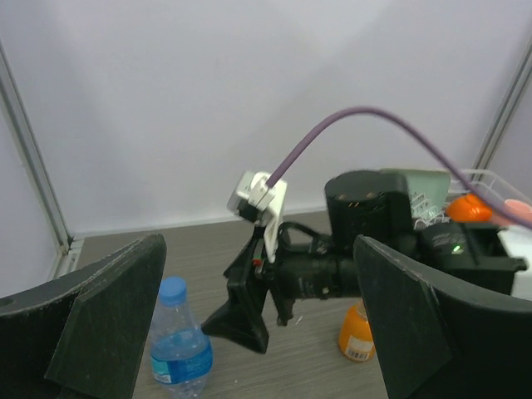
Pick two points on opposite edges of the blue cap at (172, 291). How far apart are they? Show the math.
Real span ≈ 3.3 cm
Edge pixels: (172, 277), (172, 305)
Span in the image = 305 - 277 = 28 px
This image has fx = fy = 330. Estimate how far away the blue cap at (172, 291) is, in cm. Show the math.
Depth = focal length * real span / span in the image = 330 * 3.3 / 28 = 38.9 cm
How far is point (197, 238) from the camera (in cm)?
78.6
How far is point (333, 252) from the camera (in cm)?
29.7
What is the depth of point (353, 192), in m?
0.258
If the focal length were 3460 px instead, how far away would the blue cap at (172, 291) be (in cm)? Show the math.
Depth = focal length * real span / span in the image = 3460 * 3.3 / 28 = 407.8 cm
